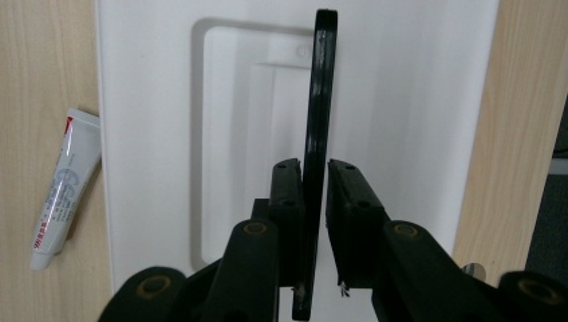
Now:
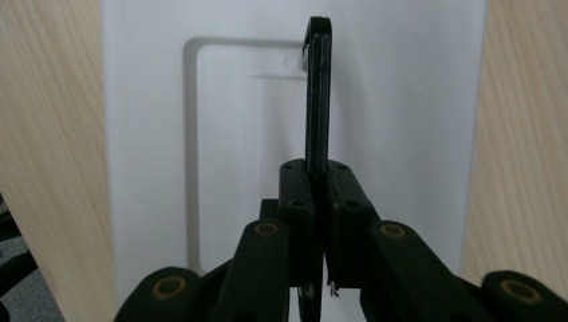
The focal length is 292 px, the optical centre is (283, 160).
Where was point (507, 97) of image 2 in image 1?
out of view
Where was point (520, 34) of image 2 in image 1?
out of view
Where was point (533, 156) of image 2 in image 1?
out of view
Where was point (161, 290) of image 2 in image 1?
on the gripper
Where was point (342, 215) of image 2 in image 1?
on the gripper
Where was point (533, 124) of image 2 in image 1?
out of view
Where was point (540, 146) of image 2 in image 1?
out of view
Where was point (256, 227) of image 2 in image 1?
on the gripper
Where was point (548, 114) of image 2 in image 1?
out of view
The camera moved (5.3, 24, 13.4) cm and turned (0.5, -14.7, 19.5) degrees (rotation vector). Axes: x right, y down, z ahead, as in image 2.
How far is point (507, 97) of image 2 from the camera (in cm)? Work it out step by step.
Same point in image 1: out of view, so can't triangulate
Depth by eye ~ 17.5 cm
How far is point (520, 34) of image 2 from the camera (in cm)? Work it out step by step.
Same point in image 1: out of view, so can't triangulate
Depth by eye ~ 16.9 cm
